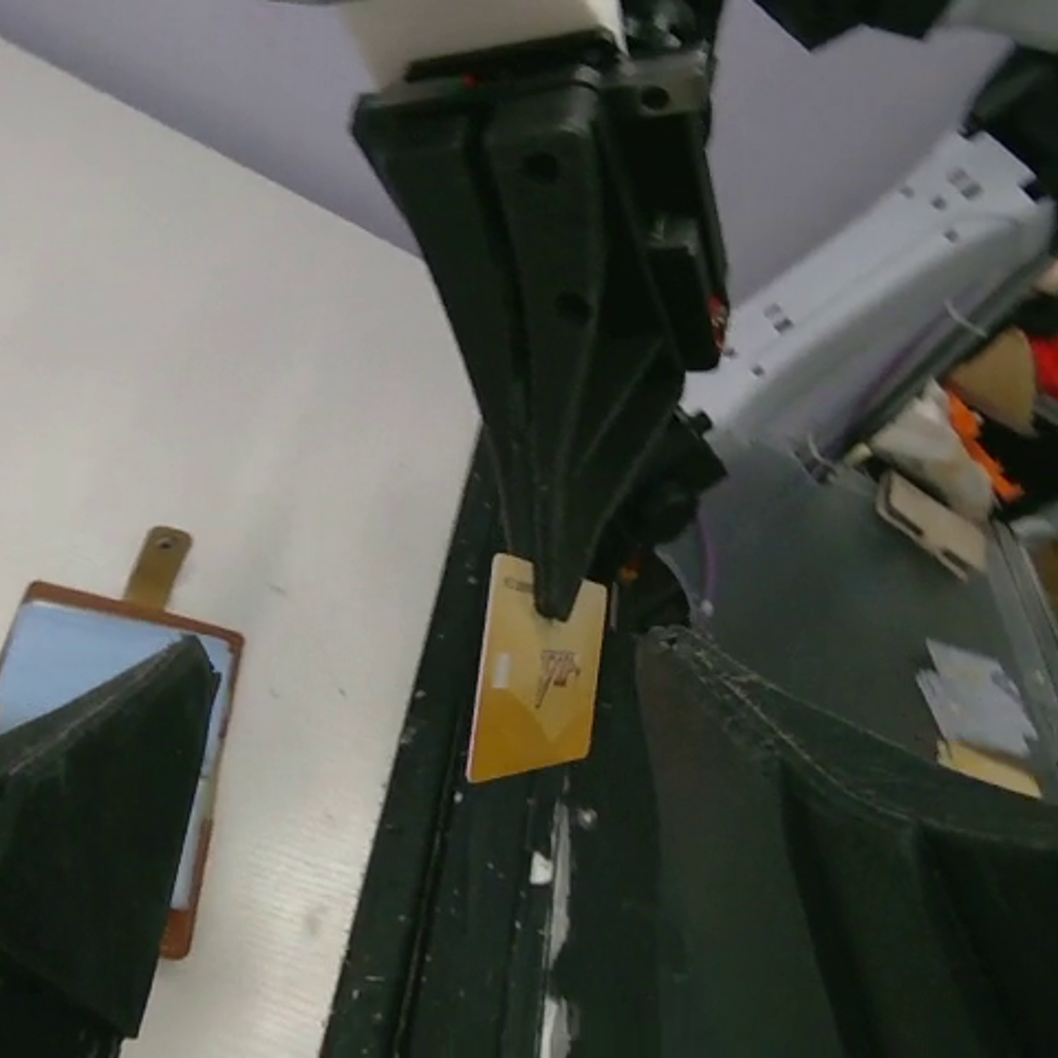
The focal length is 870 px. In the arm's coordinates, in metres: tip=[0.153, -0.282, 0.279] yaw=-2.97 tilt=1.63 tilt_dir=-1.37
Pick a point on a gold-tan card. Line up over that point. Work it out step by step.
Gold-tan card: pixel (536, 695)
Spot straight below the gripper: (163, 1025)
Offset right in the picture ≈ 0.052 m
Offset up in the picture ≈ 0.038 m
Picture right, in the arm's axes = (cos(yaw), sin(yaw)) = (cos(-2.97), sin(-2.97)) = (-0.985, -0.171)
Picture up, in the arm's axes = (-sin(yaw), cos(yaw)) = (0.171, -0.985)
Move = offset right × picture right + offset up × picture up = 0.052 × (-0.985, -0.171) + 0.038 × (0.171, -0.985) = (-0.045, -0.046) m
Goal = tip + move = (0.153, -0.282) + (-0.045, -0.046) = (0.108, -0.328) m
Length of the move = √((-0.045)² + (-0.046)²) = 0.064 m
Already lined up (within 0.02 m)? 0.064 ≥ 0.02, so no
